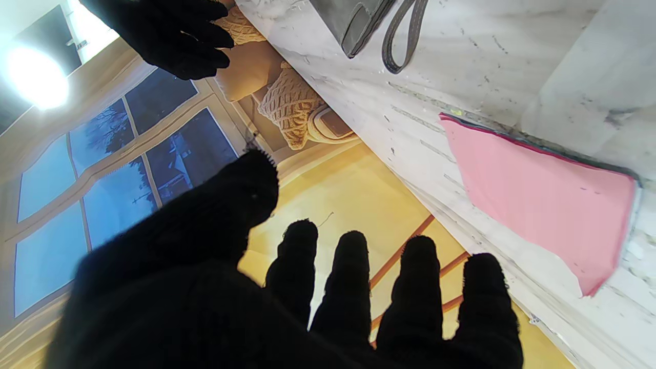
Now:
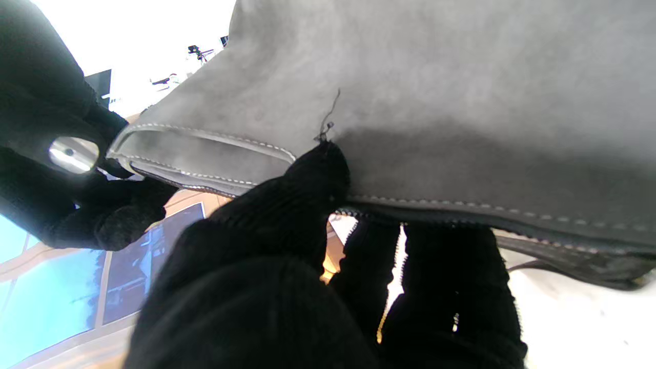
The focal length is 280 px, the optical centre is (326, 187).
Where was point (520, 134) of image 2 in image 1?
out of view
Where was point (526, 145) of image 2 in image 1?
out of view
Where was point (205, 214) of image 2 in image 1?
[214, 115]
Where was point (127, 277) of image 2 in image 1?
[169, 176]
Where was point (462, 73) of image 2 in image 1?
out of view
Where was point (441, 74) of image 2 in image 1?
out of view
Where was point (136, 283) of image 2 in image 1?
[177, 179]
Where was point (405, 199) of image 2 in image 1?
out of view
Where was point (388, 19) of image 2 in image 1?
out of view
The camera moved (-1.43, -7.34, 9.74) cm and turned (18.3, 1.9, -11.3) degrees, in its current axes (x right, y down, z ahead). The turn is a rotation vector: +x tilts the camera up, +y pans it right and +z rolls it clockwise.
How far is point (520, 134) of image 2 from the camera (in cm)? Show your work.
In image 1: out of view, so can't triangulate
Estimated depth ≈ 9.2 cm
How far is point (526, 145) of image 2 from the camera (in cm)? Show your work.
In image 1: out of view, so can't triangulate
Estimated depth ≈ 9.1 cm
